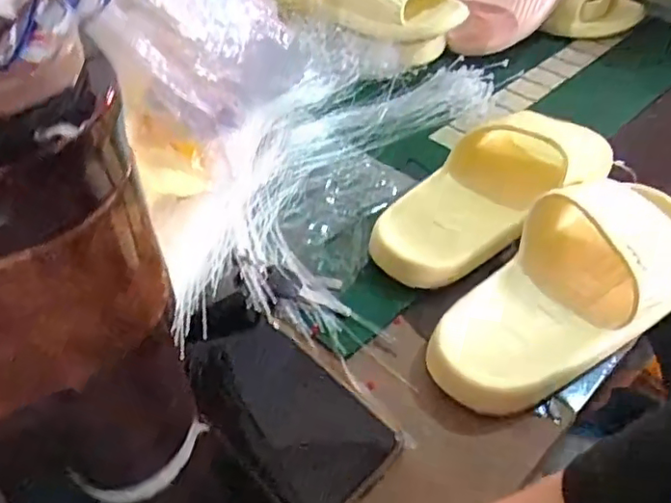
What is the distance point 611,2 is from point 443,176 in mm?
402

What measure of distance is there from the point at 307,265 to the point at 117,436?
0.187m

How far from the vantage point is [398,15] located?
1.970 feet

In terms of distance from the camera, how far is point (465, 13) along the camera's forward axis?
640 mm

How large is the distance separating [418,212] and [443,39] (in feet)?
0.881

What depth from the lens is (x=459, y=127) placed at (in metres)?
0.582

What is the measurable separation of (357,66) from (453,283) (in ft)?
0.932

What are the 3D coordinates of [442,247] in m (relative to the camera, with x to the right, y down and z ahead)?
(0.080, -0.003, 0.445)

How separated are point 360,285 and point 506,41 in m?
0.394

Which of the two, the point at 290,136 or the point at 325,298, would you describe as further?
the point at 290,136

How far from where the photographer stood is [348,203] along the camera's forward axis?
1.604 ft

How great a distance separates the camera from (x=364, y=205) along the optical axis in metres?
0.481

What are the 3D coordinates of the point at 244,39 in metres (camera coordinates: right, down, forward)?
(-0.052, -0.122, 0.345)

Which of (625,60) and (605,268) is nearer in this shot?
(605,268)

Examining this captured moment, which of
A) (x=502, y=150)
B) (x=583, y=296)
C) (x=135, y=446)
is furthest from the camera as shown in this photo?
(x=502, y=150)

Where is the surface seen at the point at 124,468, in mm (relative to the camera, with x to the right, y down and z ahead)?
(-106, 110, 302)

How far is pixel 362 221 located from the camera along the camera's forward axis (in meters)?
0.472

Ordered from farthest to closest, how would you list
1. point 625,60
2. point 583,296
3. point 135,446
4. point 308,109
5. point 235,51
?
point 625,60 > point 308,109 > point 583,296 > point 235,51 > point 135,446

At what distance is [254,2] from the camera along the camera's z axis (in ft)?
1.154

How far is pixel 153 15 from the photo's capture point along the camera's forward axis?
0.302 metres

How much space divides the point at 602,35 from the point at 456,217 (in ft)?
1.305

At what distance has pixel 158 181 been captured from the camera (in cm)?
43.7

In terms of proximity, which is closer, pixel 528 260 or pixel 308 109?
pixel 528 260
